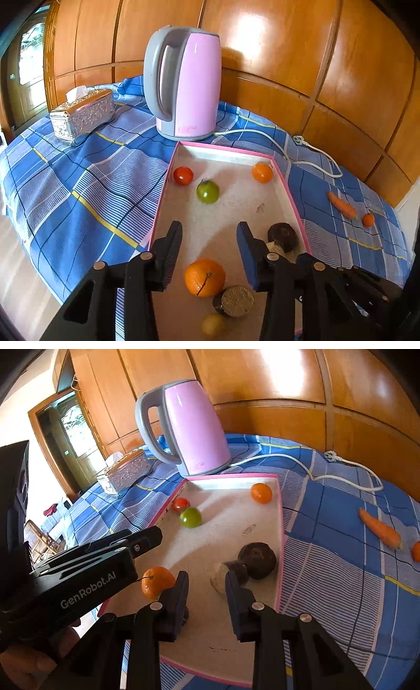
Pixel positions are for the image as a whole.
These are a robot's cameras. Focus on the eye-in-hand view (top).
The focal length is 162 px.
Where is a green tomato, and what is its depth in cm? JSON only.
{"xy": [208, 192], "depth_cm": 21.1}
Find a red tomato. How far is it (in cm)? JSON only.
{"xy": [183, 175], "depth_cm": 23.7}
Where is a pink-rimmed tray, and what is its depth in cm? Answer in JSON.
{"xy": [286, 189], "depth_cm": 24.5}
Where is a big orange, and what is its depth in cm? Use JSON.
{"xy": [204, 277], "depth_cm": 12.8}
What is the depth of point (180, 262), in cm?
16.3
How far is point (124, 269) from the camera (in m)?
0.07
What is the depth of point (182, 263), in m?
0.16
